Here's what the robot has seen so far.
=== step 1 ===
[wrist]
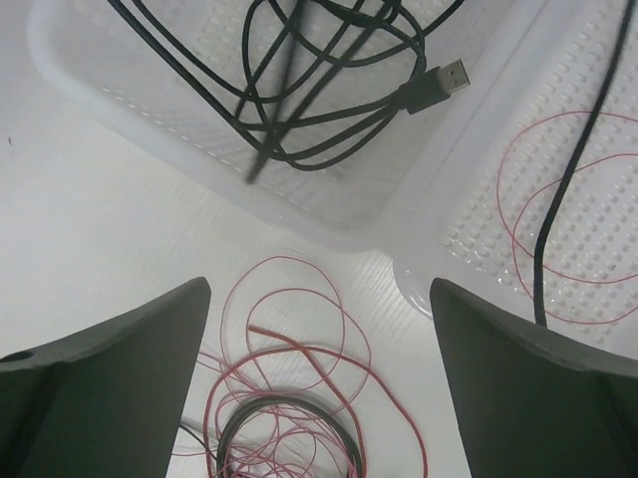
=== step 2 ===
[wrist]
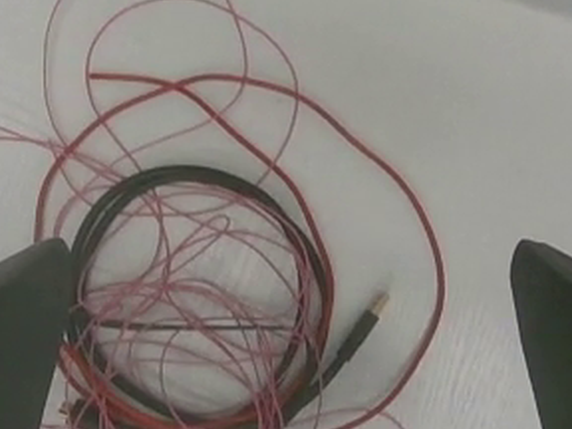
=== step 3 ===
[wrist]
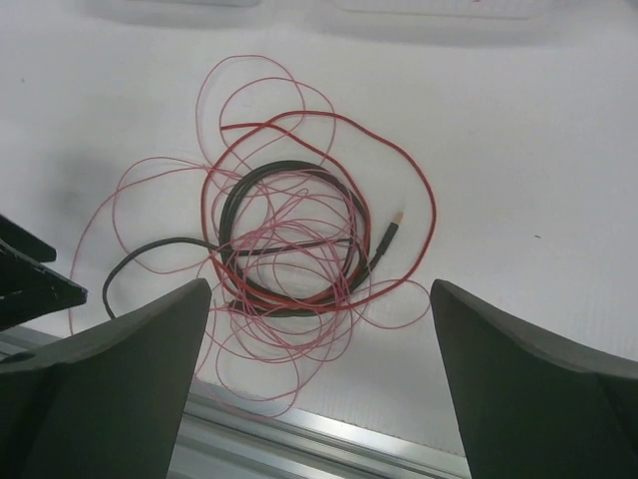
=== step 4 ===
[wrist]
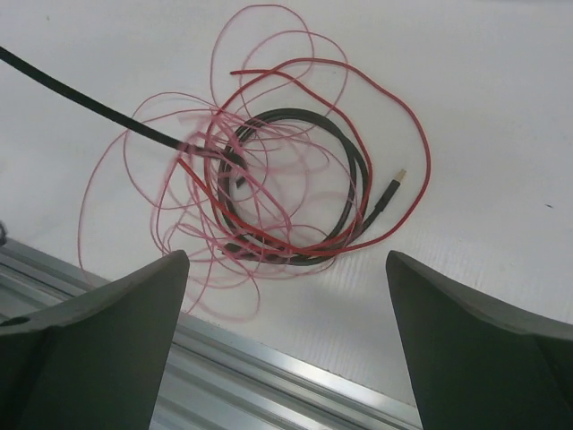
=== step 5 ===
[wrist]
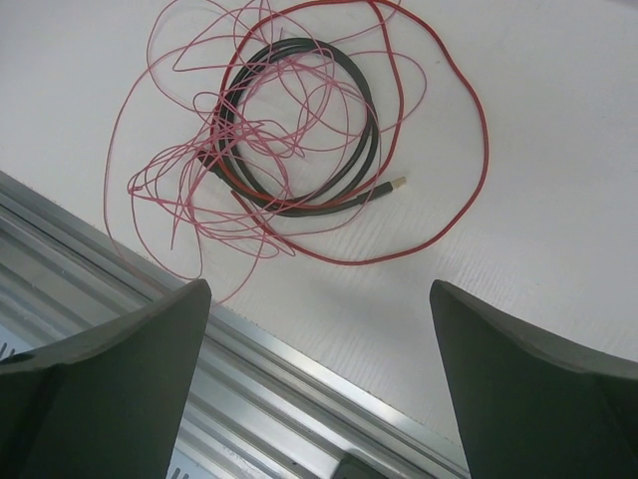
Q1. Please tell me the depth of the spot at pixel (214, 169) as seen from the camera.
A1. 33.1 centimetres.

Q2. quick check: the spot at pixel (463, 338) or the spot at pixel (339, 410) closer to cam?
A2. The spot at pixel (463, 338).

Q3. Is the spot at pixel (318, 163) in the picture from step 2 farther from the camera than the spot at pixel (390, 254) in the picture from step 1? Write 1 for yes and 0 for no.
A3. 1

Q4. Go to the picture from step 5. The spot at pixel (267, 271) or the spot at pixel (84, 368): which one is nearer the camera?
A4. The spot at pixel (84, 368).

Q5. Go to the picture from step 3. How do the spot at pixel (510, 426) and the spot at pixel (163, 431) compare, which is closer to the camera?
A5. The spot at pixel (510, 426).

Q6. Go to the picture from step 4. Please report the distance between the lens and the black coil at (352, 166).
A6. 30.7 centimetres.

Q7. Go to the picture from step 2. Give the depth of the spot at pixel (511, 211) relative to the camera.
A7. 40.7 centimetres.

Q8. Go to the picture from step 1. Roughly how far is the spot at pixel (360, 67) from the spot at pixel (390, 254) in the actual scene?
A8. 17.4 centimetres.

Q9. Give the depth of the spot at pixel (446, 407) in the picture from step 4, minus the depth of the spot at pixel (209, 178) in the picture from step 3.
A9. -29.2 centimetres.

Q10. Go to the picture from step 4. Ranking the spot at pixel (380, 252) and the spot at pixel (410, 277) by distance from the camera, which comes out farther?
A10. The spot at pixel (380, 252).

